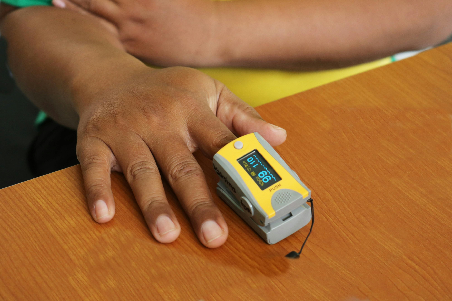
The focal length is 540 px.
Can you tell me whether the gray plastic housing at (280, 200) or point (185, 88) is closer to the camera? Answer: The gray plastic housing at (280, 200)
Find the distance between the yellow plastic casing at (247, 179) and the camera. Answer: ~273 mm
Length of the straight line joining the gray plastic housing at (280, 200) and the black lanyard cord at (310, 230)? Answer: ~25 mm
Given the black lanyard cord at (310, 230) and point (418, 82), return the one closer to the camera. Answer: The black lanyard cord at (310, 230)
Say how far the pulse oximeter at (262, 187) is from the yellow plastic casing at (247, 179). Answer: ~9 mm
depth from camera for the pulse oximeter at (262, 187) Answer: ~270 mm
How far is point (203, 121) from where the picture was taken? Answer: ~307 mm
